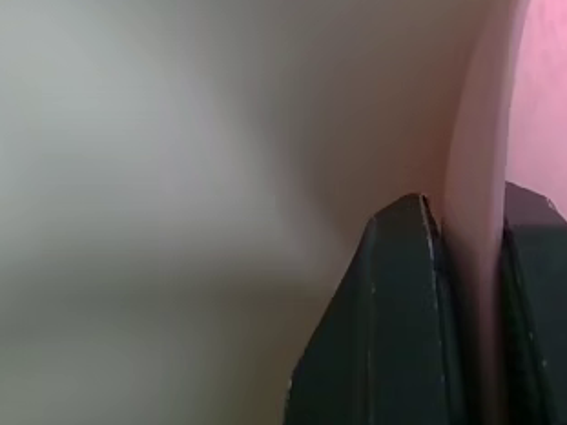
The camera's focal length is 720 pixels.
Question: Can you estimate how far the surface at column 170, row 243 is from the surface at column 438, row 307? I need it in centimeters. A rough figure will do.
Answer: 5 cm

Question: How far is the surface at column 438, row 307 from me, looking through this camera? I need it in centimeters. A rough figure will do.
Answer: 7 cm

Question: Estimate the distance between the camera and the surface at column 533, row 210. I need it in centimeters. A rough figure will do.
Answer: 7 cm

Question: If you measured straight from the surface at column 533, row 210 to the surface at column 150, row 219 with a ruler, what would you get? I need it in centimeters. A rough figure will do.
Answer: 5 cm

